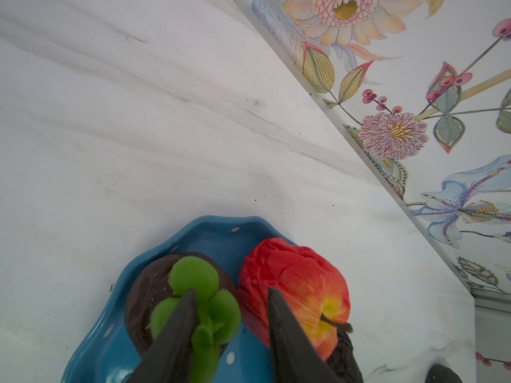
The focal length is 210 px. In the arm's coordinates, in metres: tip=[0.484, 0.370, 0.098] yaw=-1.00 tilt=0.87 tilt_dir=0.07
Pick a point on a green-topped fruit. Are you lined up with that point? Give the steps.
Green-topped fruit: pixel (197, 275)
Going straight down, the gripper lands at: (229, 304)
Offset right in the image ≈ -0.015 m
Offset up in the image ≈ 0.012 m
Image right, in the arm's axes = (cos(yaw), sin(yaw)) = (cos(-1.00), sin(-1.00)) = (0.540, -0.841)
Image up, in the arm's axes = (-sin(yaw), cos(yaw)) = (0.841, 0.540)
Move = offset right · image right + offset up · image up = -0.015 · (0.540, -0.841) + 0.012 · (0.841, 0.540) = (0.002, 0.019) m
Goal = tip + move = (0.484, 0.370) + (0.002, 0.019) = (0.486, 0.389) m
Distance to move = √(0.002² + 0.019²) = 0.019 m
Lined up (within 0.02 m)? 0.019 < 0.02, so yes
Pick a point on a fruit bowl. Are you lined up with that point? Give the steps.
Fruit bowl: pixel (213, 229)
Going straight down, the gripper lands at: (229, 304)
Offset right in the image ≈ 0.015 m (measured parallel to the ground, though from here the point appears left of the landing spot)
Offset up in the image ≈ 0.037 m
Image right, in the arm's axes = (cos(yaw), sin(yaw)) = (cos(-1.00), sin(-1.00)) = (0.540, -0.841)
Image up, in the arm's axes = (-sin(yaw), cos(yaw)) = (0.841, 0.540)
Move = offset right · image right + offset up · image up = 0.015 · (0.540, -0.841) + 0.037 · (0.841, 0.540) = (0.039, 0.007) m
Goal = tip + move = (0.484, 0.370) + (0.039, 0.007) = (0.523, 0.377) m
Distance to move = √(0.039² + 0.007²) = 0.040 m
Lined up (within 0.02 m)? 0.040 ≥ 0.02, so no
